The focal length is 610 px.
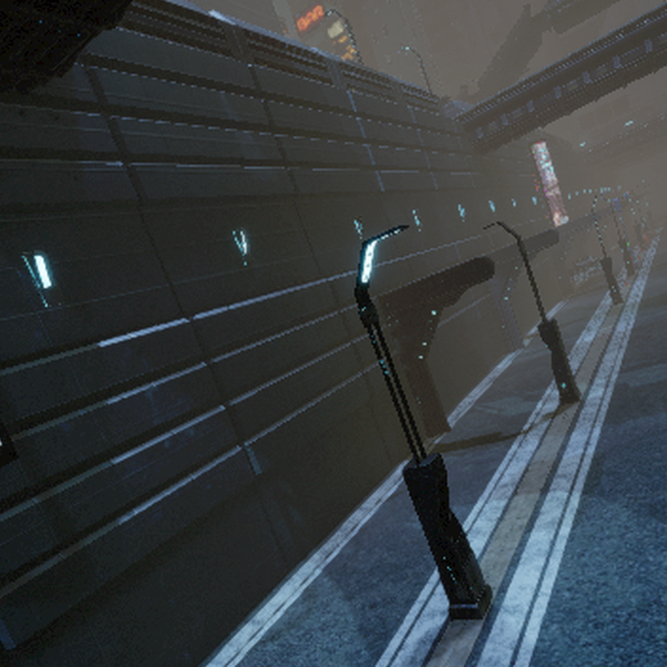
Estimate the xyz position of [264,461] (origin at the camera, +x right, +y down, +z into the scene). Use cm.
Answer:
(-151, 281, 1286)

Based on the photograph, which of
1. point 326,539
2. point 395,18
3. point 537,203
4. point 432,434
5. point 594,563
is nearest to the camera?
point 594,563

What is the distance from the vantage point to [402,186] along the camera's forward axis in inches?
967

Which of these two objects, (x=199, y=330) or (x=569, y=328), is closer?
(x=199, y=330)

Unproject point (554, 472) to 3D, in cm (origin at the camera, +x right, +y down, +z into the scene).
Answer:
(486, 311, 1317)

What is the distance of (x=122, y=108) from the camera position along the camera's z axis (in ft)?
42.1

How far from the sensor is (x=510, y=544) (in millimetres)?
10417

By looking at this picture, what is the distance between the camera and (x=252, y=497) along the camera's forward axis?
12.5 metres

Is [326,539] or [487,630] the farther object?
[326,539]

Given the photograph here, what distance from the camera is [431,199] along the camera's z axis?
27632mm

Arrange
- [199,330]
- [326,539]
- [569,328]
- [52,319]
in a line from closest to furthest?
[52,319] → [199,330] → [326,539] → [569,328]

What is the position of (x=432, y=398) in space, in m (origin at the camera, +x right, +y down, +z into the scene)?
(3.25, 2.23, 19.88)

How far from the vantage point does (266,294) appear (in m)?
15.6

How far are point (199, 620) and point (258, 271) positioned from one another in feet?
27.3

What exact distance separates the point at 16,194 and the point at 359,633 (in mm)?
8954

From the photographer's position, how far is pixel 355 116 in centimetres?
2310

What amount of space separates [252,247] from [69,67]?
5.69 meters

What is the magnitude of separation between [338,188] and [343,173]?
914 millimetres

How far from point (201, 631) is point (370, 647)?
340cm

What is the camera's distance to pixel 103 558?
898cm

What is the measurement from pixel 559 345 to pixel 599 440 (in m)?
4.24

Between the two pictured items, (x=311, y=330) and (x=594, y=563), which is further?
(x=311, y=330)

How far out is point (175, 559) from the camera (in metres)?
10.3
